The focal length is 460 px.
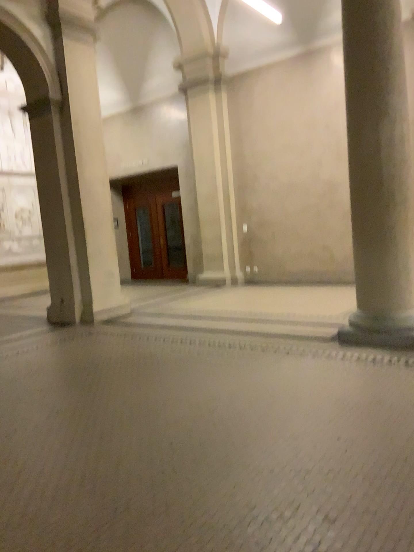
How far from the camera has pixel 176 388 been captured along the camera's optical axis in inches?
133

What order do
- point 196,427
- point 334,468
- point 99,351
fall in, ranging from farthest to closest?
1. point 99,351
2. point 196,427
3. point 334,468

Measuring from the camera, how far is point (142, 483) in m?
2.11

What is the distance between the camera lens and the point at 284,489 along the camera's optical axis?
1.97 metres

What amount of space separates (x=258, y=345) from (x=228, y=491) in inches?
98.7

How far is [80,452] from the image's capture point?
2.47 meters

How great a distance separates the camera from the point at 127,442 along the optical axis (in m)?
2.56

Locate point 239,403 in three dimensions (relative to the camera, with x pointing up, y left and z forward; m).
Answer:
(-0.86, -0.22, 2.98)

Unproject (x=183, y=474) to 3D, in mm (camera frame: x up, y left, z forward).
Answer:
(-960, 107, 2160)

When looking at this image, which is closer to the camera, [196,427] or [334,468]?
[334,468]

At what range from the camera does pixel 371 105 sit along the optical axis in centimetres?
403

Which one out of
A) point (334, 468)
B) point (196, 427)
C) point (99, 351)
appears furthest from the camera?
point (99, 351)

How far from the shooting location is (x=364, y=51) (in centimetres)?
401

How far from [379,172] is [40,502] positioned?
11.7 ft

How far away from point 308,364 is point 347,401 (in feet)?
2.76

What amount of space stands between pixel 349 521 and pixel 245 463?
0.60 metres

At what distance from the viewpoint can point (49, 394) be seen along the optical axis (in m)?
3.49

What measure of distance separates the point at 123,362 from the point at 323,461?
2.40 m

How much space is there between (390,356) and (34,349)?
11.7ft

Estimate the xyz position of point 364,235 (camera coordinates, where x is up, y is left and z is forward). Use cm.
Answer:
(32, -144, 417)

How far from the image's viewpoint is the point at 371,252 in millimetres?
4160
